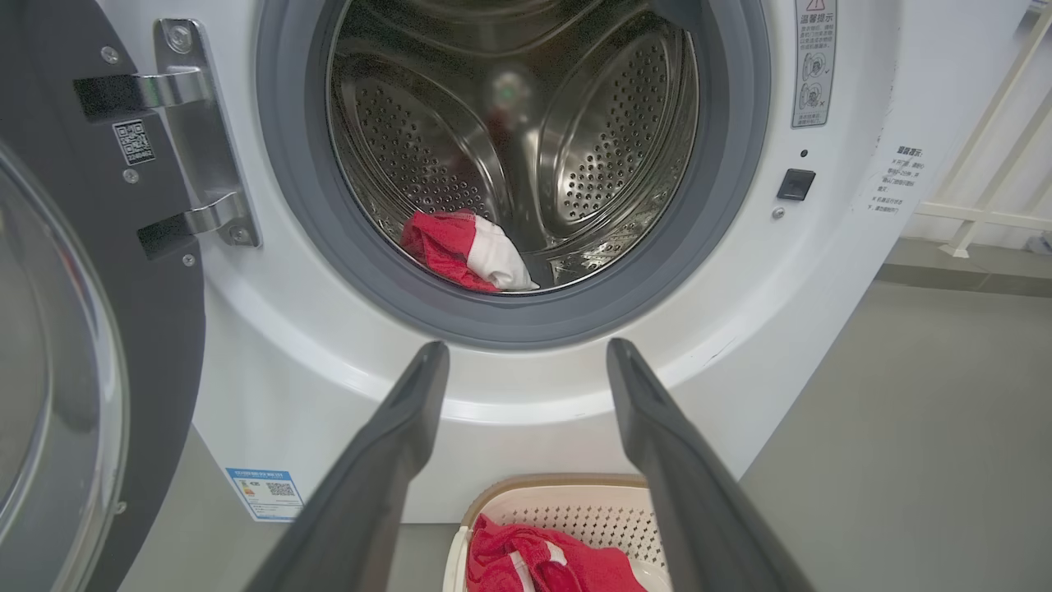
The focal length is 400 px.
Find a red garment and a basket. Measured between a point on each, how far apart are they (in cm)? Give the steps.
Red garment: pixel (440, 233), depth ≈ 39.4 cm
Basket: pixel (593, 506), depth ≈ 48.0 cm
Gap in the image plane ≈ 35.0 cm
Depth gap = 48.0 − 39.4 = 8.6 cm
Distance = √(gap in the image plane² + depth gap²) = √(35.0² + 8.6²) = 36.0 cm
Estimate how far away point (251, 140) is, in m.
0.264
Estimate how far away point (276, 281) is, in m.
0.324
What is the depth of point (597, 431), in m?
0.422
